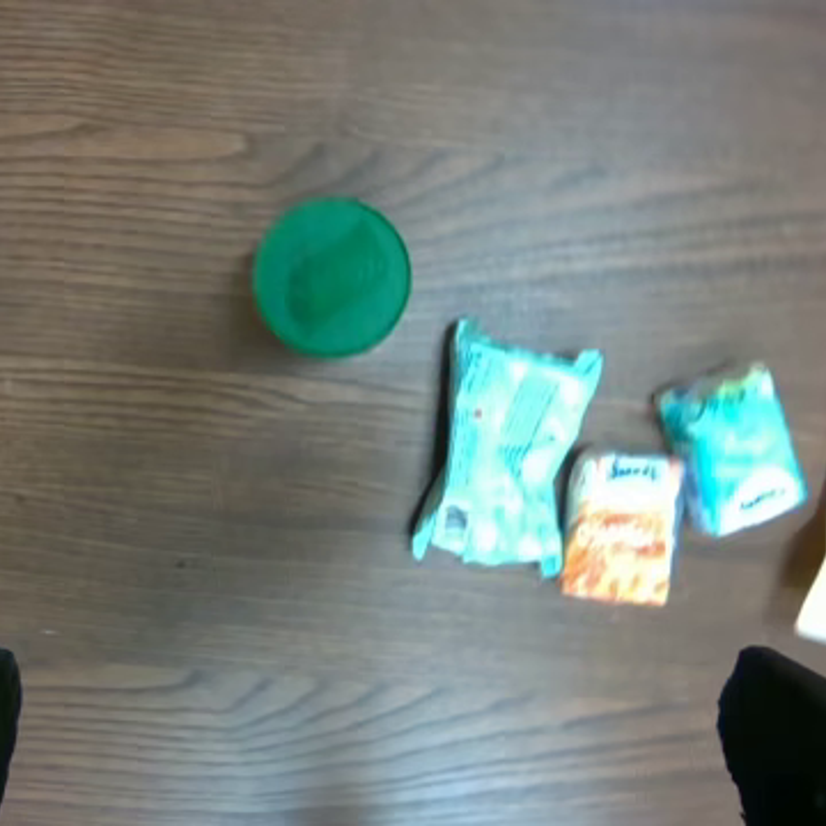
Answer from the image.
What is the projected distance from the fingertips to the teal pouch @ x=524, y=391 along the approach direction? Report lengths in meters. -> 0.258 m
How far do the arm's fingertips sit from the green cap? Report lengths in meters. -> 0.227 m
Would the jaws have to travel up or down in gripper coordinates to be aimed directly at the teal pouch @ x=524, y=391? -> down
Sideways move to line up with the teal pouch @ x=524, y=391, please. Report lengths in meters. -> right 0.079 m
